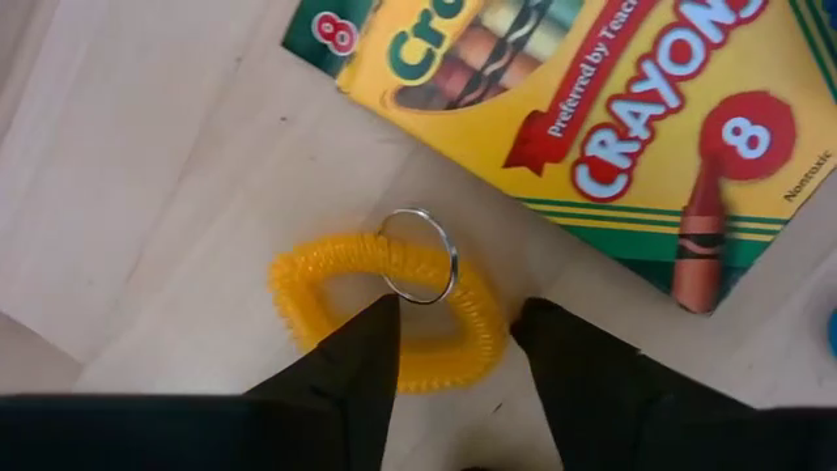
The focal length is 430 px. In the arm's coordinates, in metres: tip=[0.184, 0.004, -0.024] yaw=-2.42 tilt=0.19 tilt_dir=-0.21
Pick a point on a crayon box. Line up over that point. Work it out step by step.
Crayon box: at (637, 111)
Spot straight below the gripper: (461, 313)
Error right in the picture: about 0.035 m
Error up in the picture: about 0.049 m
Picture right, in the arm's axes = (cos(yaw), sin(yaw)) = (cos(-2.42), sin(-2.42)) = (-0.751, -0.661)
Picture up, in the arm's axes = (-sin(yaw), cos(yaw)) = (0.661, -0.751)
Move = error right * picture right + error up * picture up = 0.035 * (-0.751, -0.661) + 0.049 * (0.661, -0.751) = (0.006, -0.060) m
Target = tip + move = (0.184, 0.004) + (0.006, -0.060) = (0.190, -0.056) m
Length of the move = sqrt(0.006^2 + (-0.060)^2) = 0.060 m
Lined up before moving (within 0.02 m)? 0.060 >= 0.02, so no
